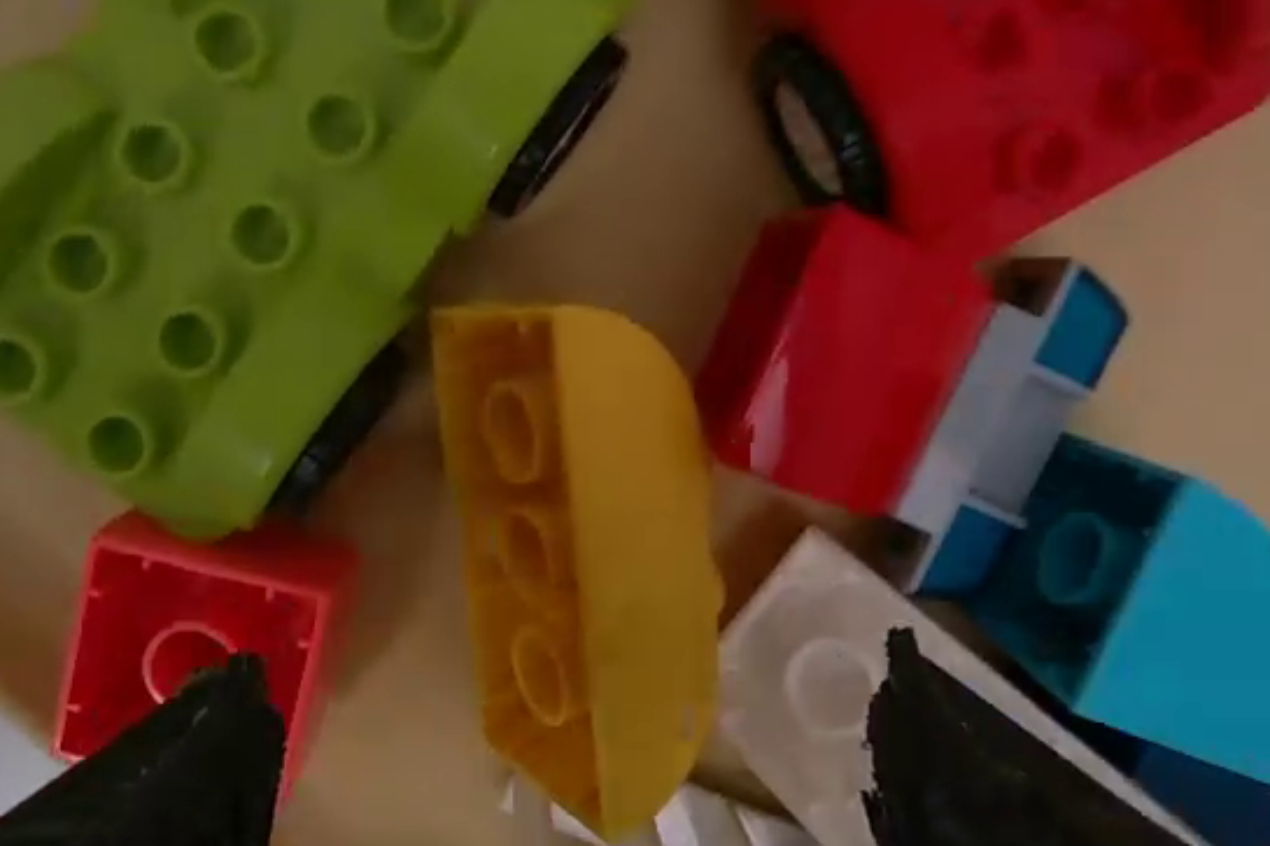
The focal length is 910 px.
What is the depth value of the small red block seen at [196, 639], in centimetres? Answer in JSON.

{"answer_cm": 12.2}

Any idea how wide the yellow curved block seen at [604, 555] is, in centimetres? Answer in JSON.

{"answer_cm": 3.2}

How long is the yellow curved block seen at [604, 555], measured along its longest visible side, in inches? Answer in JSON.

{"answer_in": 2.4}

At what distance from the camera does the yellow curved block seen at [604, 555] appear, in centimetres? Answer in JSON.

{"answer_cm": 10.2}

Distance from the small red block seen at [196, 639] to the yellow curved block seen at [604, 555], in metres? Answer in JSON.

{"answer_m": 0.060}

